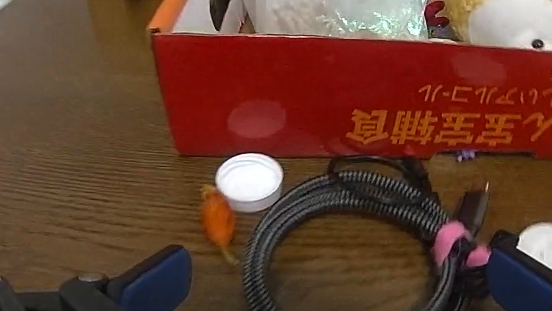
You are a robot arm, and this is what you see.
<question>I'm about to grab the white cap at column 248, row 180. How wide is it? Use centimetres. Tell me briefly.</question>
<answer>To grasp the white cap at column 248, row 180, the gripper must open about 3.0cm.</answer>
